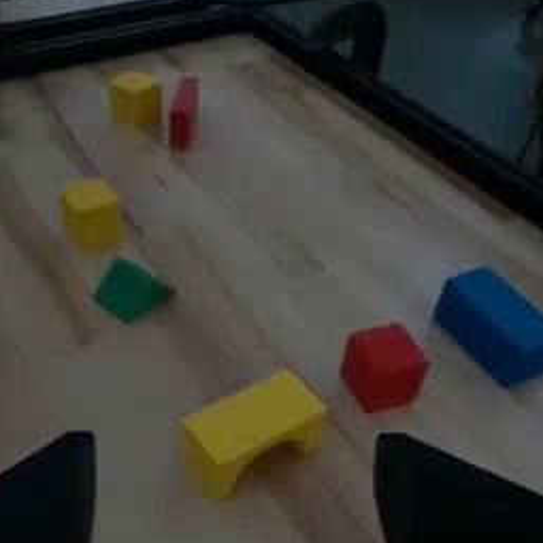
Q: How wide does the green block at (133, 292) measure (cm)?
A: 3.4 centimeters
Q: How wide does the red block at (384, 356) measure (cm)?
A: 4.2 centimeters
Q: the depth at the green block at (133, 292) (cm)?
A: 39.7 centimeters
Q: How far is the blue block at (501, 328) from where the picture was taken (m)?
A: 0.359 meters
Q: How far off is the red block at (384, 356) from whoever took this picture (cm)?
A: 34.0 centimeters
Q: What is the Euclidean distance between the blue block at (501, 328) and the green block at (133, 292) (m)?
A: 0.199 meters
